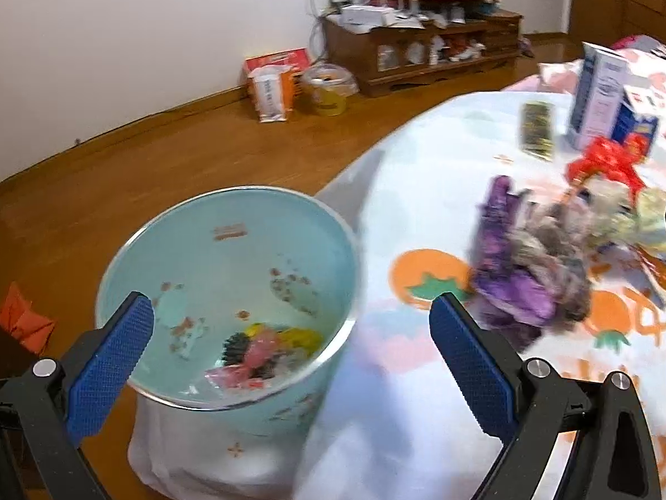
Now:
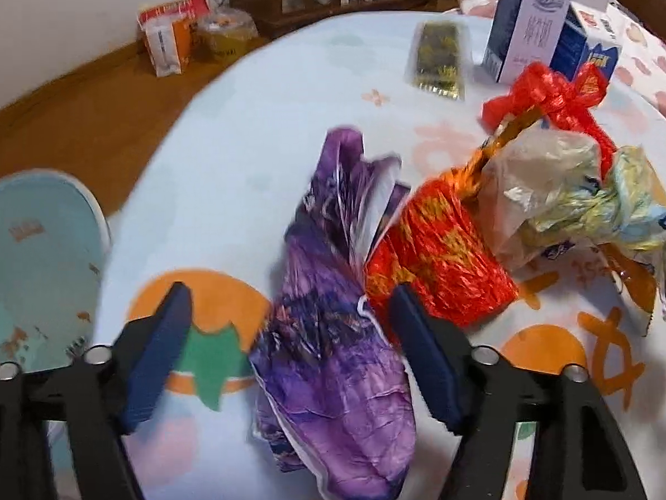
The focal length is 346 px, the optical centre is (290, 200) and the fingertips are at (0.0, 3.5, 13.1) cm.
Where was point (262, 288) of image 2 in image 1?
[464, 259]
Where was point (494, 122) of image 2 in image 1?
[572, 176]
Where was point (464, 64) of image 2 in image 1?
[554, 135]
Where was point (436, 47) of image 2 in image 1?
[535, 123]
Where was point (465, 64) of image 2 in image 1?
[554, 135]
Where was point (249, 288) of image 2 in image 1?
[457, 259]
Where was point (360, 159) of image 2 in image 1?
[509, 193]
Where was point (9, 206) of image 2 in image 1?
[221, 210]
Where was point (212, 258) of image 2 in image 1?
[435, 243]
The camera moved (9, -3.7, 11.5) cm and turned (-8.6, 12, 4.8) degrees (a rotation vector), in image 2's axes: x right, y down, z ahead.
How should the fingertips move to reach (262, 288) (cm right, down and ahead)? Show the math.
In image 1: (464, 259)
Lens distortion: too large to triangulate
Depth by eye ~ 13.6 cm
Right of the camera = (x - centre x) * depth / focal length = (262 - 290) * 13.6 / 346 = -1.1 cm
Down from the camera = (y - centre y) * depth / focal length = (288 - 200) * 13.6 / 346 = 3.5 cm
Offset = (right, down, depth) - fingertips = (-1.1, 3.5, 13.6) - (0.0, 3.5, 13.1) = (-1.1, 0.0, 0.5) cm
Between the fingers? maybe
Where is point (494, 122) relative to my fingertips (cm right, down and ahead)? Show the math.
In image 1: (572, 176)
Lens distortion: too large to triangulate
Depth by eye ~ 20.2 cm
Right of the camera ~ 14.0 cm
Down from the camera ~ -5.3 cm
Offset = (right, down, depth) - fingertips = (14.0, -5.3, 20.2) - (0.0, 3.5, 13.1) = (14.0, -8.8, 7.1) cm
Between the fingers? no
